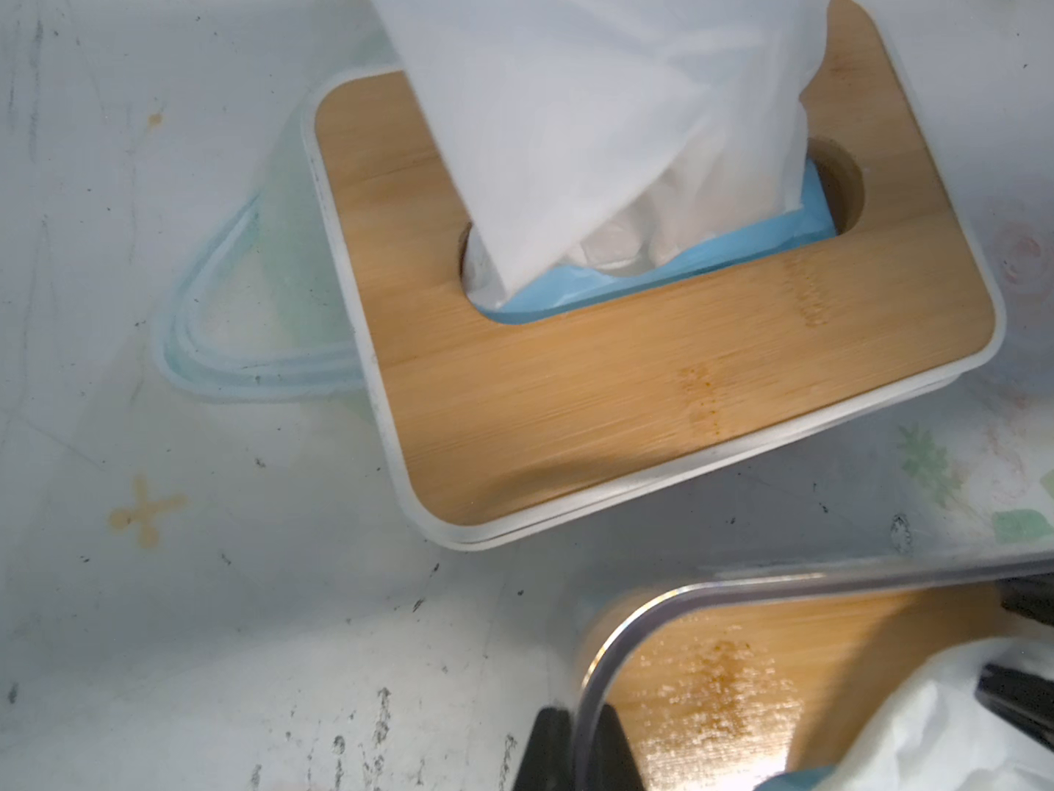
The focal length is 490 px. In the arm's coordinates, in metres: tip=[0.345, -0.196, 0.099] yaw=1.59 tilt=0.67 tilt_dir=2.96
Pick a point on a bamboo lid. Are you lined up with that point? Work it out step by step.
Bamboo lid: at (651, 387)
Spot straight below the gripper: (542, 629)
Error right in the image ≈ 0.021 m
Error up in the image ≈ 0.065 m
Image right, in the arm's axes = (cos(yaw), sin(yaw)) = (cos(1.59), sin(1.59)) = (-0.019, 1.000)
Image up, in the arm's axes = (-sin(yaw), cos(yaw)) = (-1.000, -0.019)
Move = error right × image right + error up × image up = 0.021 × (-0.019, 1.000) + 0.065 × (-1.000, -0.019) = (-0.065, 0.020) m
New position = tip + move = (0.345, -0.196) + (-0.065, 0.020) = (0.280, -0.176) m
Distance to move = √((-0.065)² + 0.020²) = 0.068 m
Lined up (within 0.02 m)? 0.068 ≥ 0.02, so no
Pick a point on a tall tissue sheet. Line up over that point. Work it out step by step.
Tall tissue sheet: at (598, 112)
Spot straight below the gripper: (542, 629)
Error right in the image ≈ -0.004 m
Error up in the image ≈ 0.079 m
Image right, in the arm's axes = (cos(yaw), sin(yaw)) = (cos(1.59), sin(1.59)) = (-0.019, 1.000)
Image up, in the arm's axes = (-sin(yaw), cos(yaw)) = (-1.000, -0.019)
Move = error right × image right + error up × image up = -0.004 × (-0.019, 1.000) + 0.079 × (-1.000, -0.019) = (-0.079, -0.006) m
New position = tip + move = (0.345, -0.196) + (-0.079, -0.006) = (0.266, -0.202) m
Distance to move = √((-0.079)² + (-0.006)²) = 0.079 m
Already lined up (within 0.02 m)? 0.079 ≥ 0.02, so no
